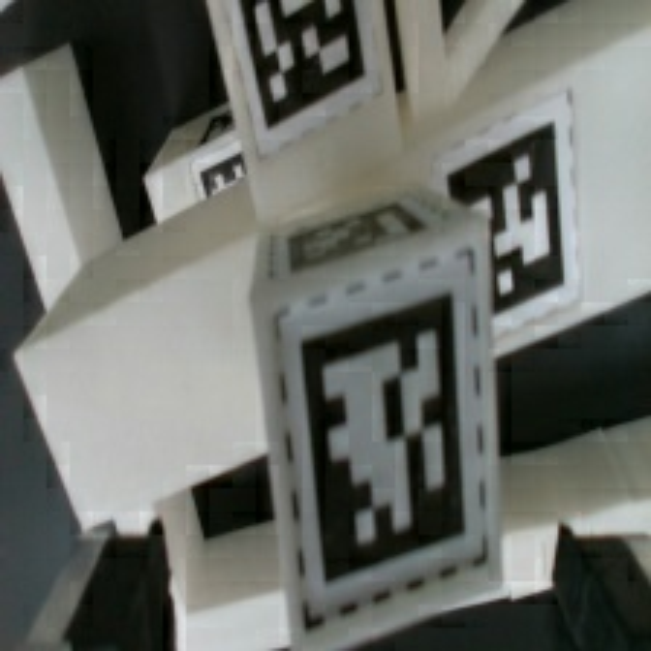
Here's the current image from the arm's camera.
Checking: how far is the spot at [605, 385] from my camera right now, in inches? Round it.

8 in

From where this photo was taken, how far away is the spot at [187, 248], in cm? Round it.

11 cm

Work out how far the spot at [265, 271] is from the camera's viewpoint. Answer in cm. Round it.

7 cm

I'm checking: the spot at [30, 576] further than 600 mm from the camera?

no

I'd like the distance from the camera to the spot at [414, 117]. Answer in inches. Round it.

4 in

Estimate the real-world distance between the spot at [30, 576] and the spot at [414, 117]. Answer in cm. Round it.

29 cm

